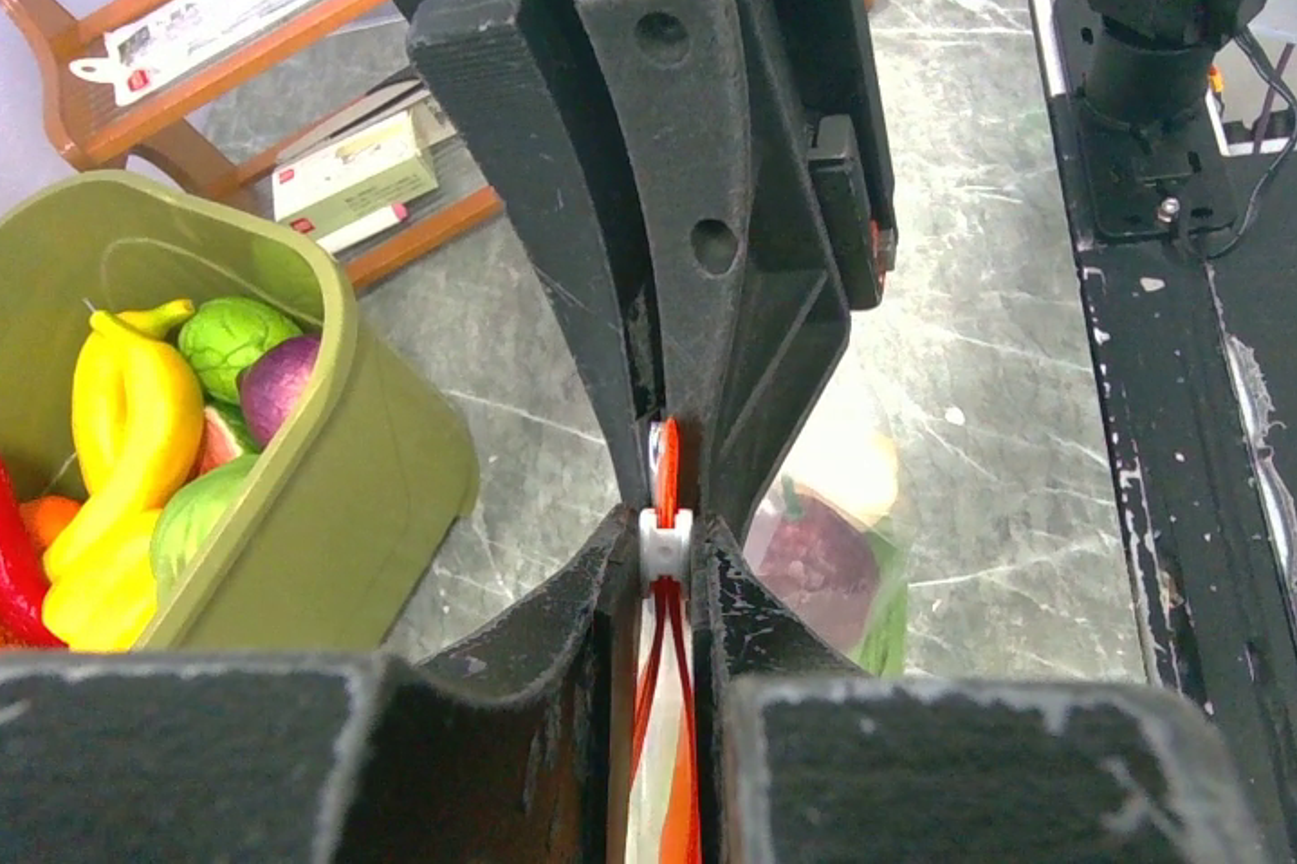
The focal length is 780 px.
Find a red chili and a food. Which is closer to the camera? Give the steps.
Red chili: pixel (0, 556), depth ≈ 40.7 cm
Food: pixel (235, 327), depth ≈ 46.0 cm
Comparison: 40.7 < 46.0
Closer: red chili
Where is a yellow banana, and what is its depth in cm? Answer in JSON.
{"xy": [96, 372], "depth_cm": 45.1}
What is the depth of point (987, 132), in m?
0.489
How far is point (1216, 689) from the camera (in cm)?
33.9
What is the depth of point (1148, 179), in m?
0.434
